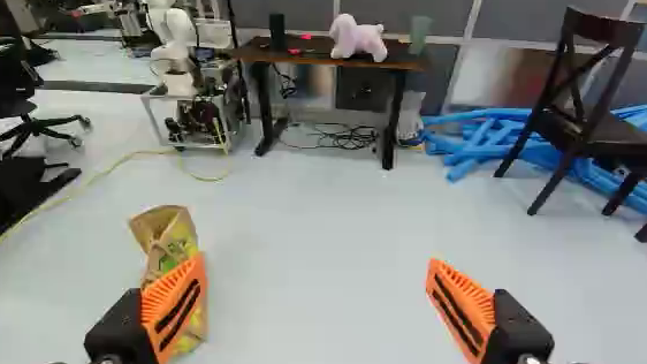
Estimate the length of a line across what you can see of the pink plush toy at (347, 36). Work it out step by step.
Physical size ≈ 26.2 cm
Opposite edges: (329, 35), (381, 39)
Size in pixels = √((381 − 329)² + (39 − 35)²) = 52 px
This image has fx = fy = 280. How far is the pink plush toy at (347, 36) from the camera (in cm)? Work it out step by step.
Depth = focal length × physical size ÷ size in pixels = 280 × 26.2 ÷ 52 = 141.1 cm
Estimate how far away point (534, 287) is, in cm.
115.7
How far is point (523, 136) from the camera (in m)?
1.520
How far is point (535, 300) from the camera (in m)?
1.114
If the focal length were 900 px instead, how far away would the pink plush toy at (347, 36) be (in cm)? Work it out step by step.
Depth = focal length × physical size ÷ size in pixels = 900 × 26.2 ÷ 52 = 453.5 cm
